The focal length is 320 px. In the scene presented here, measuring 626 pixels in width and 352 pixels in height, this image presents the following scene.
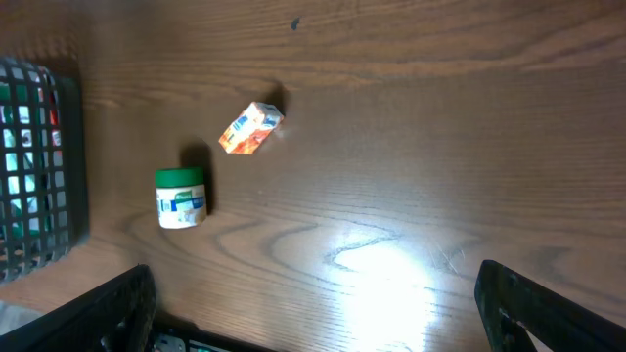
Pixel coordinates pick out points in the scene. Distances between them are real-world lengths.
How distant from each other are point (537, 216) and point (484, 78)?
15.4 cm

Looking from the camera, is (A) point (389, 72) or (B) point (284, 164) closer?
(A) point (389, 72)

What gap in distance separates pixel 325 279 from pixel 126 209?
386 mm

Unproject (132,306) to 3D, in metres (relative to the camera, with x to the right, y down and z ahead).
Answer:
(-0.047, 0.035, 0.083)

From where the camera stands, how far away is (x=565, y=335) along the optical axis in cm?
6.2

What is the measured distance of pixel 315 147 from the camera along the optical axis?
41.5 centimetres

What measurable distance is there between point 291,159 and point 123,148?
1.079 ft

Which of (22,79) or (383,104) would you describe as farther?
(22,79)

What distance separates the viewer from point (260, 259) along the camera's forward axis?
0.468 metres

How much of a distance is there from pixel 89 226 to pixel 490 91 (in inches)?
27.90

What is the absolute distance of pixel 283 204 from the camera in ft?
1.455

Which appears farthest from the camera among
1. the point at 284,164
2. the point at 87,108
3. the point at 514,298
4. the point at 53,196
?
the point at 87,108

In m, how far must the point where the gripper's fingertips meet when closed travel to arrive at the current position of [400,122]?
0.311

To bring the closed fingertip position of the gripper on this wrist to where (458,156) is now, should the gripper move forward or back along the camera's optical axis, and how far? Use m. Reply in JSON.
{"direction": "forward", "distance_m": 0.256}

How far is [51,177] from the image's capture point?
0.538m

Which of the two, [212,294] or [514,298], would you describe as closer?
[514,298]

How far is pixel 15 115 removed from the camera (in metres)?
0.484

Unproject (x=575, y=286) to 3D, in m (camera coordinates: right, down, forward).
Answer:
(0.271, 0.115, 0.321)

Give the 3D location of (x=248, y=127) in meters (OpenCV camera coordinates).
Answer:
(-0.075, -0.058, 0.391)

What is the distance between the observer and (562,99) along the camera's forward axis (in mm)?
309

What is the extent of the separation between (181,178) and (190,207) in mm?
43

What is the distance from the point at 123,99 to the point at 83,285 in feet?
1.308

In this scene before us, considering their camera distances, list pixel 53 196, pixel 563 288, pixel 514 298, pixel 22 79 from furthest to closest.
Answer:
1. pixel 53 196
2. pixel 22 79
3. pixel 563 288
4. pixel 514 298

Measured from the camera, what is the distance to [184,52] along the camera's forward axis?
0.481 metres

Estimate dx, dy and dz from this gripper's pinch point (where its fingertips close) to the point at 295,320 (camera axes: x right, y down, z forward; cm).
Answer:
(-2.0, 17.5, 36.1)

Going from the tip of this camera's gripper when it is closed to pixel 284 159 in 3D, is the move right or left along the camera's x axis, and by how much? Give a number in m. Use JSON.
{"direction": "left", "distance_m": 0.035}

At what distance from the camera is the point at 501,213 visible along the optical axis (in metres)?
0.340
